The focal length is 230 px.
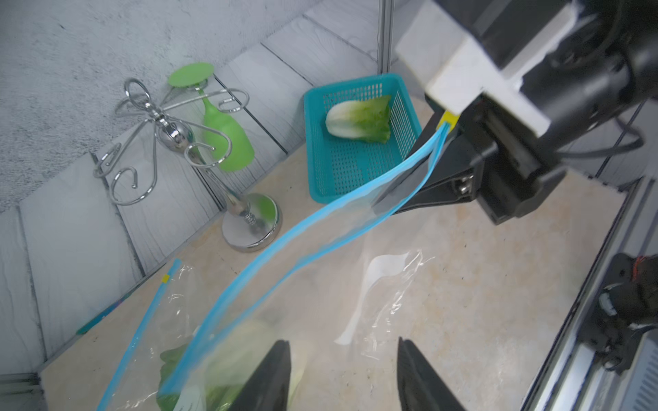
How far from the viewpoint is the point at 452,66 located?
3.17 inches

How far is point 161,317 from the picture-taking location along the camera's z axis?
48.0cm

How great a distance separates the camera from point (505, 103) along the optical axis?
10.6cm

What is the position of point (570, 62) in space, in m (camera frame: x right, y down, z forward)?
(0.129, -0.080, 0.127)

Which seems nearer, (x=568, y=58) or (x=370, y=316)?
(x=568, y=58)

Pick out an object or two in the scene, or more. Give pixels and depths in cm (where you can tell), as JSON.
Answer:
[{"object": "teal basket", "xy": [341, 170], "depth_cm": 59.3}, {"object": "clear blue-zipped plastic bag", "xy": [358, 302]}]

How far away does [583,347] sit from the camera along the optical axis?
15.02 inches

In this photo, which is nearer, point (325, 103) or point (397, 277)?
point (397, 277)

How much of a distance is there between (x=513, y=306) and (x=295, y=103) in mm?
646

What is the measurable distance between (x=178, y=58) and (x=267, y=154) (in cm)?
27.1

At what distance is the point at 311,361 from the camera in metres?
0.417

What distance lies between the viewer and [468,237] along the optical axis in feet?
1.597

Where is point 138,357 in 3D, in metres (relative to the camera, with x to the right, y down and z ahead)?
(-0.388, 0.260, 0.451)

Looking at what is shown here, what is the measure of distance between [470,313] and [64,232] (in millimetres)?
713

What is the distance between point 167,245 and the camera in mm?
524

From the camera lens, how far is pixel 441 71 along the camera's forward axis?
81 millimetres

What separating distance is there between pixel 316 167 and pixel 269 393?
1.545ft

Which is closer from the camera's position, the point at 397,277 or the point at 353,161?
the point at 397,277
